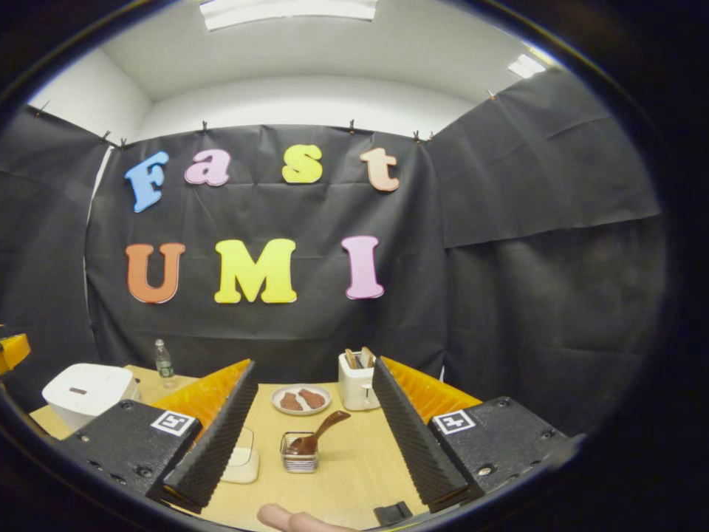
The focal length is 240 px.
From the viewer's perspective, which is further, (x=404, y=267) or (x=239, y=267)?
(x=404, y=267)

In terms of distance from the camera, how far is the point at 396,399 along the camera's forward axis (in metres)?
0.099

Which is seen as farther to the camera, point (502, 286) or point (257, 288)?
point (257, 288)

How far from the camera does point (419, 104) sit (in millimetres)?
1342

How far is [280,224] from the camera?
1.006 meters

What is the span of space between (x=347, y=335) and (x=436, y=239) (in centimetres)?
68.8

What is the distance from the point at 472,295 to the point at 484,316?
12.7 cm

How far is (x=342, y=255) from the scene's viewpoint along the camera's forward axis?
104.5 centimetres

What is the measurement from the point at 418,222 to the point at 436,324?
1.881ft

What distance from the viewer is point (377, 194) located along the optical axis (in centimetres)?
112.9

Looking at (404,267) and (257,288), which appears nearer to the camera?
(257,288)

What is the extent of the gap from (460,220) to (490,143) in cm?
46.7

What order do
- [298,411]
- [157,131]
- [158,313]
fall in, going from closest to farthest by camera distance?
[298,411]
[158,313]
[157,131]

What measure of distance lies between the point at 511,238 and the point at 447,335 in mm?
617

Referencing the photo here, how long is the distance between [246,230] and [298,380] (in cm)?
80.4

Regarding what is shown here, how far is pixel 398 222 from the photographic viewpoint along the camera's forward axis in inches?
43.41

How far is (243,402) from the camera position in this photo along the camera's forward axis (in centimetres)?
9.8

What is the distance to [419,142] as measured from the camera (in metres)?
1.237

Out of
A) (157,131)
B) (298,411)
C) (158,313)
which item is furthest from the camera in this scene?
(157,131)

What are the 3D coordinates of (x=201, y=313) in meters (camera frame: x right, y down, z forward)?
(-0.650, 0.235, 0.840)

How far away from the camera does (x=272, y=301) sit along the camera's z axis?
944 millimetres

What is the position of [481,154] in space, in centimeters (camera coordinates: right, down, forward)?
(62.1, -58.3, 87.0)

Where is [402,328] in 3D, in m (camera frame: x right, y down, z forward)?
(0.234, 0.331, 1.074)
